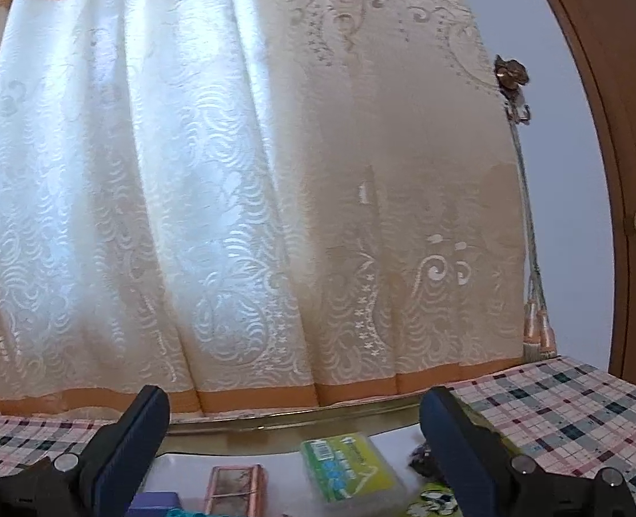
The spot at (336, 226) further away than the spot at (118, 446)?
Yes

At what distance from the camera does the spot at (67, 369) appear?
39.1 cm

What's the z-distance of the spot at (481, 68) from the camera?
38.7 cm

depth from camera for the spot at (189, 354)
39.7 cm

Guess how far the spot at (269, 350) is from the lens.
39.6 cm

